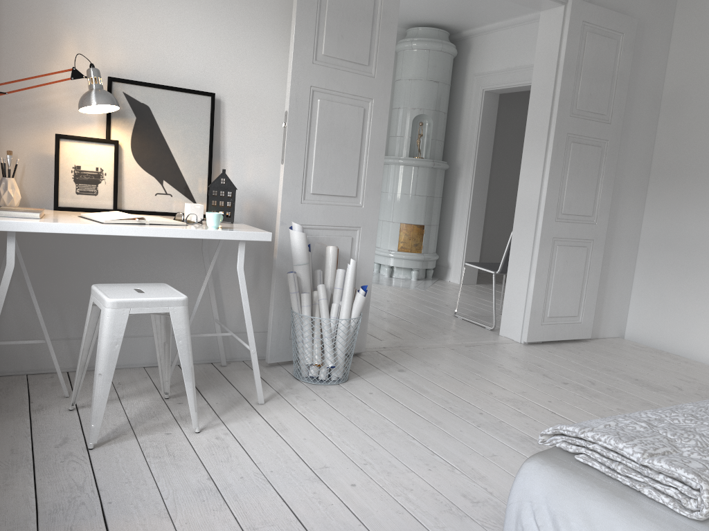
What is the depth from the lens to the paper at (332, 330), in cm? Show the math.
Edge pixels: (332, 303), (327, 380)
Physical size parallel to the image plane ≈ 40.3 cm
Size in the image = sqrt((332 - 327)^2 + (380 - 303)^2) = 77 px
Focal length ≈ 610 px
Depth = focal length * physical size / size in the image = 610 * 40.3 / 77 = 319.3 cm
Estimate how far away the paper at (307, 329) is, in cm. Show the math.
Edge pixels: (306, 292), (307, 366)
Physical size parallel to the image plane ≈ 37.3 cm
Size in the image = sqrt((307 - 306)^2 + (366 - 292)^2) = 74 px
Depth = focal length * physical size / size in the image = 610 * 37.3 / 74 = 307.5 cm
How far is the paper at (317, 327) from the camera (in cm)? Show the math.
Edge pixels: (316, 290), (317, 375)
Physical size parallel to the image plane ≈ 44.0 cm
Size in the image = sqrt((317 - 316)^2 + (375 - 290)^2) = 85 px
Depth = focal length * physical size / size in the image = 610 * 44.0 / 85 = 315.8 cm
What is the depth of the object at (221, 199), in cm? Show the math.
Edge pixels: (226, 174), (223, 221)
Physical size parallel to the image plane ≈ 22.2 cm
Size in the image = sqrt((226 - 223)^2 + (221 - 174)^2) = 47 px
Depth = focal length * physical size / size in the image = 610 * 22.2 / 47 = 288.1 cm
